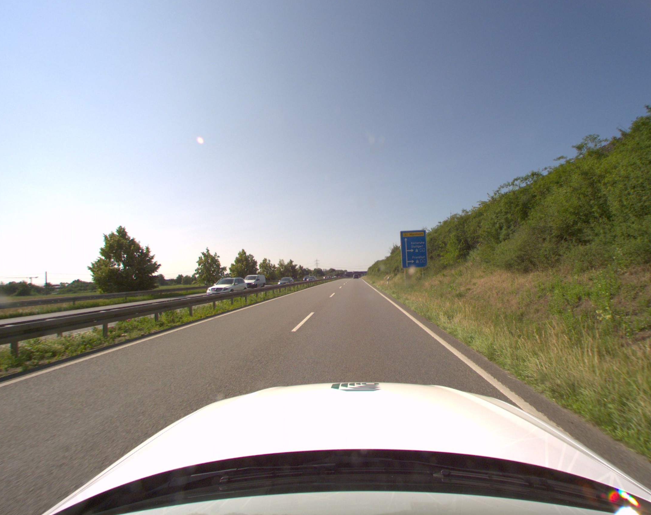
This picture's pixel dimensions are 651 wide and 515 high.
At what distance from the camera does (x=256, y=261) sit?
194ft

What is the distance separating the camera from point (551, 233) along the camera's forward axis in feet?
33.1

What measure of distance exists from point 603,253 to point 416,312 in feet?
19.3

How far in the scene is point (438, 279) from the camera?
2163cm

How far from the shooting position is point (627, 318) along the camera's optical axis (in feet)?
18.2

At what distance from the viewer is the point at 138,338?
778cm

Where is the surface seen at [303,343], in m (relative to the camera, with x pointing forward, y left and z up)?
(6.38, 0.45, -1.87)

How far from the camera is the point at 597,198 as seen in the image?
8714mm

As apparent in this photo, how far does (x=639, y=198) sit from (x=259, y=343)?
10.2 metres

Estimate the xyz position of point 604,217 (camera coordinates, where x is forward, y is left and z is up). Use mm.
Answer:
(8115, -8390, 1193)

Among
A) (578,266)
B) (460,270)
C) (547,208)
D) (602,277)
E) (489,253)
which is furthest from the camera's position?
(460,270)

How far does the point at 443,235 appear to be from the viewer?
25.9 m

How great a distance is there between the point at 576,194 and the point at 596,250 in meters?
1.92

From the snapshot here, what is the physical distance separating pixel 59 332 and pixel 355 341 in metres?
6.24

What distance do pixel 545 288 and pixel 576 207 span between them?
2.71 metres

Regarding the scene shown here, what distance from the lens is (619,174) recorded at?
25.1 feet

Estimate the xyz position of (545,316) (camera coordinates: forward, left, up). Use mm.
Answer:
(7621, -6213, -1618)

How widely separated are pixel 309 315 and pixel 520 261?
8910 millimetres

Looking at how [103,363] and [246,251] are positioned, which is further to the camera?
[246,251]

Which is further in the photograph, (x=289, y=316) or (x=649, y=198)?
(x=289, y=316)

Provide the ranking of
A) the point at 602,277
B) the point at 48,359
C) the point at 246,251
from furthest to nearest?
the point at 246,251
the point at 602,277
the point at 48,359

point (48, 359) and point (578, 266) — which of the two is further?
point (578, 266)

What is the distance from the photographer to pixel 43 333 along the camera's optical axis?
20.8 feet
